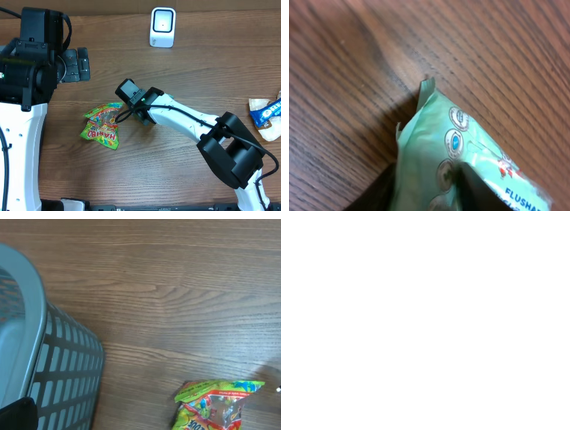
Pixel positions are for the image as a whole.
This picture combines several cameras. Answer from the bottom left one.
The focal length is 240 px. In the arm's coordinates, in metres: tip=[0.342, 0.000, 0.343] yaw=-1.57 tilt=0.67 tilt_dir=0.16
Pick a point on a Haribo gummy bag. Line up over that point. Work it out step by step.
Haribo gummy bag: pixel (216, 420)
Going straight down, the gripper lands at: (185, 385)
Offset right in the picture: about 0.050 m
Offset up in the picture: about -0.052 m
Picture right, in the arm's axes = (cos(yaw), sin(yaw)) = (cos(-1.57), sin(-1.57)) = (0.001, -1.000)
Picture up, in the arm's axes = (-sin(yaw), cos(yaw)) = (1.000, 0.001)
Move = offset right * picture right + offset up * picture up = 0.050 * (0.001, -1.000) + (-0.052) * (1.000, 0.001) = (-0.052, -0.050) m
Goal = tip + move = (0.342, 0.000) + (-0.052, -0.050) = (0.290, -0.050) m
Distance to move = sqrt((-0.052)^2 + (-0.050)^2) = 0.072 m
Lined up before moving (within 0.02 m)? 0.072 >= 0.02, so no
